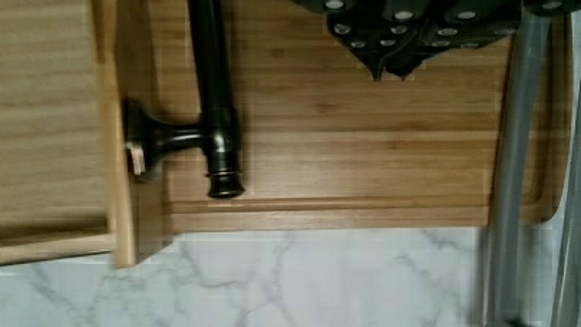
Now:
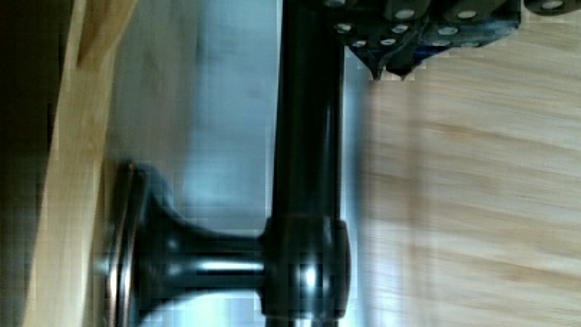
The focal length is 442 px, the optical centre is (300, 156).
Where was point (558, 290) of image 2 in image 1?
hidden
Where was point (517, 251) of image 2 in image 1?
hidden
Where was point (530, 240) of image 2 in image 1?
hidden
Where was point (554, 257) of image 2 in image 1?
hidden
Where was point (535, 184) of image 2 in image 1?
hidden
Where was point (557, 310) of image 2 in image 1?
hidden
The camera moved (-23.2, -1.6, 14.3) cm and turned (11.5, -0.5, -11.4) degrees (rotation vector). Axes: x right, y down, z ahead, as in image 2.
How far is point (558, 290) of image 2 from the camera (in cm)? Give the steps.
Same point in image 1: hidden, so can't triangulate
Depth ≈ 19.9 cm
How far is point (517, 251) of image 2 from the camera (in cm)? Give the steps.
Same point in image 1: hidden, so can't triangulate
Depth ≈ 20.0 cm
